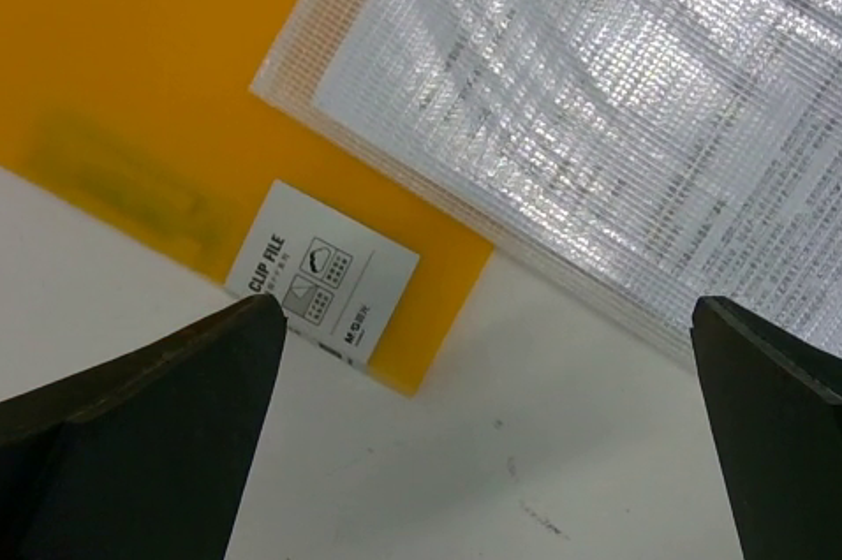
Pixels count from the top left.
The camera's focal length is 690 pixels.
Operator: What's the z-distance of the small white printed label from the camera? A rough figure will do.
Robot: 29 cm
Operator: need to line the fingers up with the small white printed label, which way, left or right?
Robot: left
